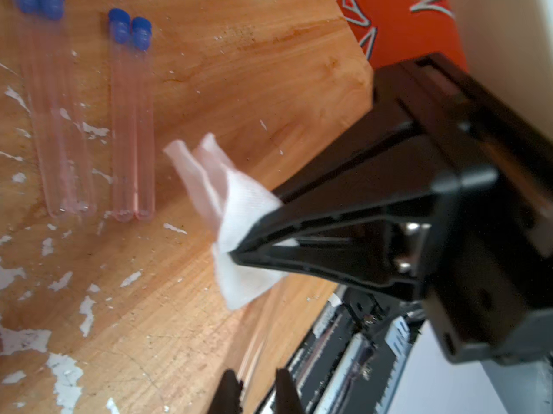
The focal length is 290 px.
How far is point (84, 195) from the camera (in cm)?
19.9
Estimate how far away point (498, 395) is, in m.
0.482
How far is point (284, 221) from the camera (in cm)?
11.0
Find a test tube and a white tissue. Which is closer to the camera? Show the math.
Test tube: at (122, 70), depth ≈ 23.6 cm
White tissue: at (229, 198), depth ≈ 11.0 cm
Comparison: 11.0 < 23.6
Answer: white tissue
